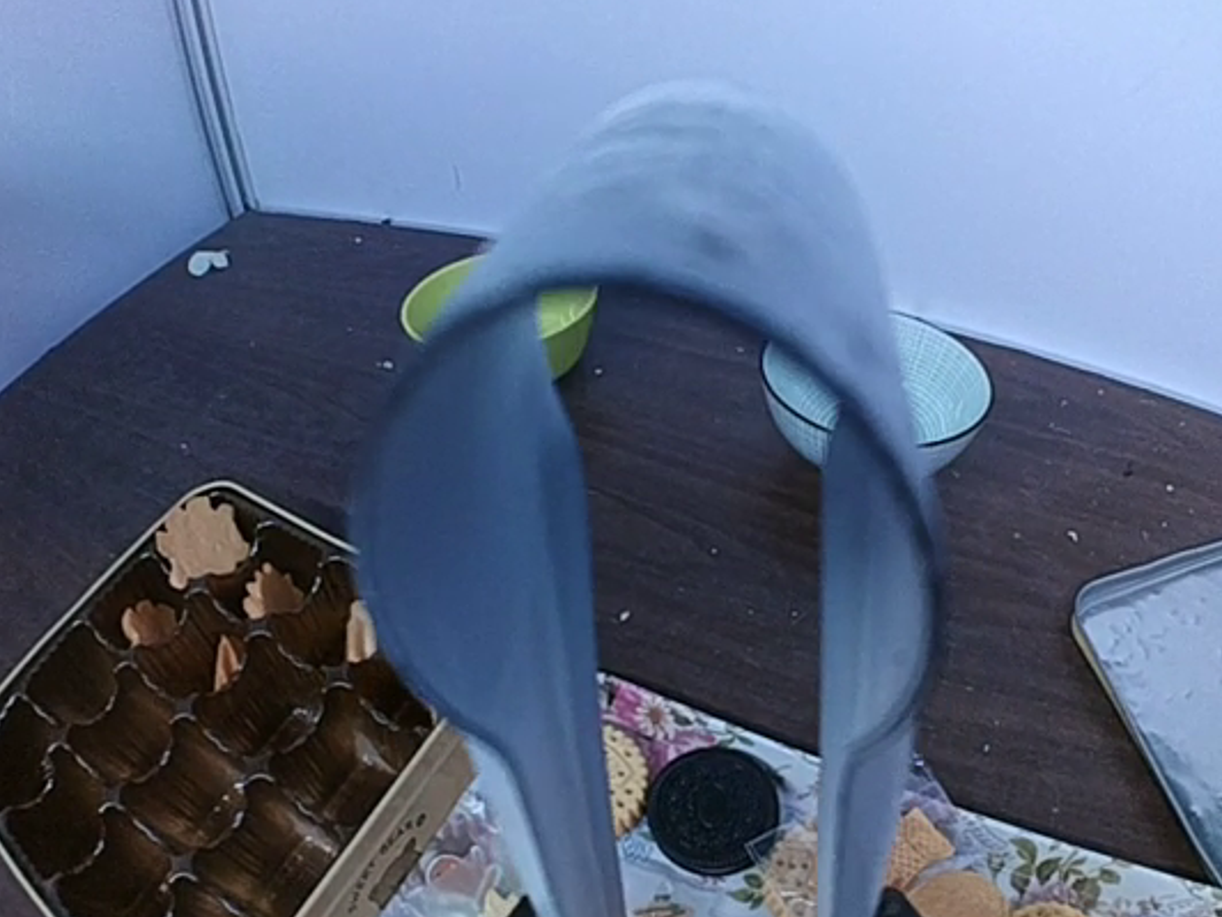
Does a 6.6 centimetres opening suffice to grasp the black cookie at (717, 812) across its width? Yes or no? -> yes
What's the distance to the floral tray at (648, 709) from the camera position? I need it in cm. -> About 28.4 centimetres.
